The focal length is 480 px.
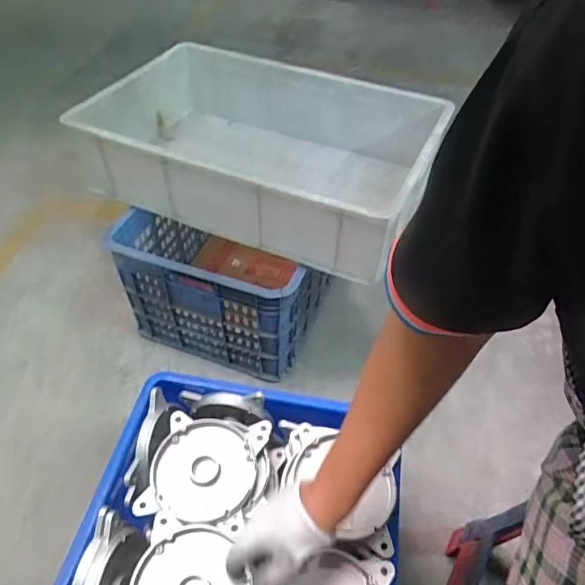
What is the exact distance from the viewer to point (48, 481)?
990mm

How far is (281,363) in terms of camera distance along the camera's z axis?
1.138 meters

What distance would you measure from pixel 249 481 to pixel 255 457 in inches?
1.39

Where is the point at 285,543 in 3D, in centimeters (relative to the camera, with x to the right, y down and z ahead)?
(-0.6, 24.0, 45.7)

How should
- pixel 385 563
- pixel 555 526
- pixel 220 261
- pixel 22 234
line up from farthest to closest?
1. pixel 22 234
2. pixel 220 261
3. pixel 385 563
4. pixel 555 526

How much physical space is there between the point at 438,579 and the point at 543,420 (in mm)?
379

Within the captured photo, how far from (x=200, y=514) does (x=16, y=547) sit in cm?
53.1

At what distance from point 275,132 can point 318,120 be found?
152 millimetres

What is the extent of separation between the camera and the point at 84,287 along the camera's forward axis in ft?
4.393

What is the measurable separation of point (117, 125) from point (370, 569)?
1167 mm

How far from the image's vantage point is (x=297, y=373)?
45.24 inches

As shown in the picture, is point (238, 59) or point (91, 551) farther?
point (238, 59)

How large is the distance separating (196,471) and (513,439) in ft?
2.167

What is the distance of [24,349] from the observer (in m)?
1.182

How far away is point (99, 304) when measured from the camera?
132.0 centimetres

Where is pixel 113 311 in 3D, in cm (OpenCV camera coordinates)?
(-49.4, 5.3, 131.2)

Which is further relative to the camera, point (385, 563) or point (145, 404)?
point (145, 404)

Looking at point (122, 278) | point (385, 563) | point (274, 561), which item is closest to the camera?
point (274, 561)

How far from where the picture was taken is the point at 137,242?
1145mm

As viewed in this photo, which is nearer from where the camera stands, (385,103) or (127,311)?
(385,103)

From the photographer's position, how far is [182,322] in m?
1.129

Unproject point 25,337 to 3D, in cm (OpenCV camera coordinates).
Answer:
(-66.9, 11.2, 119.1)

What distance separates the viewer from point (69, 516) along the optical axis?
3.106 ft
